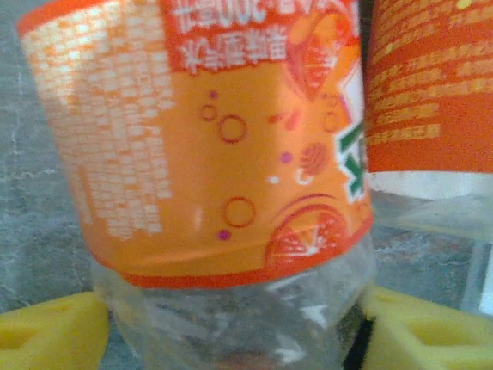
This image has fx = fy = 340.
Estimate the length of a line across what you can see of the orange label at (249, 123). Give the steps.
Physical span ~ 4.6 cm
Edge pixels: (55, 136), (362, 116)
Apparent span = sqrt((362 - 55)**2 + (136 - 116)**2) = 308 px
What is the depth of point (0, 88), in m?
0.088
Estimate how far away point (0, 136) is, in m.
0.088
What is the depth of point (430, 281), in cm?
11.2
